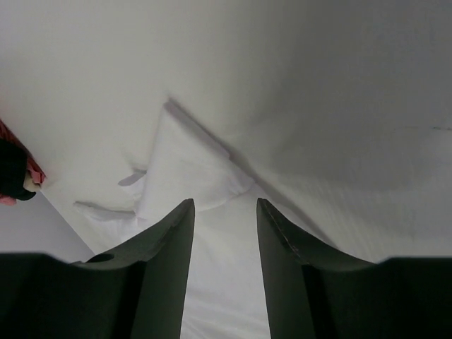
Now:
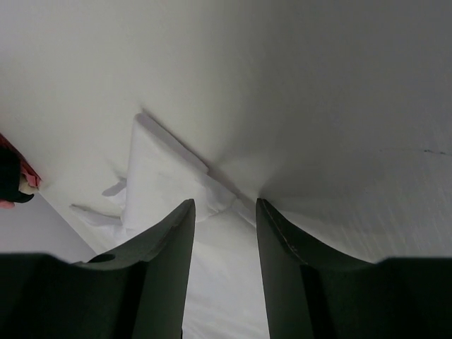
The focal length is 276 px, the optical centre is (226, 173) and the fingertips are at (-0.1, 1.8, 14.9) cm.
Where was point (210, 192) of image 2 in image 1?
[231, 176]
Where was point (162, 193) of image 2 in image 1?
[182, 179]
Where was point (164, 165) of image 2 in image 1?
[187, 152]
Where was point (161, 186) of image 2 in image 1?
[181, 173]
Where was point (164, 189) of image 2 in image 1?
[185, 176]
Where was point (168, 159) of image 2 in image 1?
[191, 146]
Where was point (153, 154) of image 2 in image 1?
[177, 141]
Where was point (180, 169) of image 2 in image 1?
[202, 155]
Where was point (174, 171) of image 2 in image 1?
[197, 158]
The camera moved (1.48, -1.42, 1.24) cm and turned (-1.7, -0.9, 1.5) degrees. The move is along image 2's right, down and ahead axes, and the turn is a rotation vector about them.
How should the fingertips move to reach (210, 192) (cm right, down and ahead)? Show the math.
In image 1: (231, 176)
Lens distortion: small
Corrected for the turn = (231, 176) rotated by (1.7, 0.9, -1.5) degrees = (235, 168)
Parallax in x = 235 - 210 = 25 px
Pixels from centre = 235 - 226 = 9 px
Depth = (focal length × move right - pixels from centre × move ahead) / parallax = (276 × 1.48 - 9 × 1.24) / 25 = (408.48 - 11.16) / 25 = 397.32 / 25 = 15.9 cm
Right of the camera = (x - centre x) × depth / focal length = (210 - 226) × 15.9 / 276 = -0.9 cm
Down from the camera = (y - centre y) × depth / focal length = (192 - 173) × 15.9 / 276 = 1.1 cm
From the fingertips = (right, down, depth) - fingertips = (-0.9, 1.1, 15.9) - (-0.1, 1.8, 14.9) = (-0.8, -0.7, 1.0) cm
Between the fingers? maybe
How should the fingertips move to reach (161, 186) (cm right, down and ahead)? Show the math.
In image 1: (181, 173)
Lens distortion: small
Corrected for the turn = (181, 173) rotated by (1.7, 0.9, -1.5) degrees = (185, 166)
Parallax in x = 185 - 161 = 24 px
Pixels from centre = 185 - 226 = -41 px
Depth = (focal length × move right - pixels from centre × move ahead) / parallax = (276 × 1.48 - (-41) × 1.24) / 24 = (408.48 - (-50.84)) / 24 = 459.32 / 24 = 19.1 cm
Right of the camera = (x - centre x) × depth / focal length = (161 - 226) × 19.1 / 276 = -4.5 cm
Down from the camera = (y - centre y) × depth / focal length = (186 - 173) × 19.1 / 276 = 0.9 cm
From the fingertips = (right, down, depth) - fingertips = (-4.5, 0.9, 19.1) - (-0.1, 1.8, 14.9) = (-4.4, -0.9, 4.2) cm
Between the fingers? no
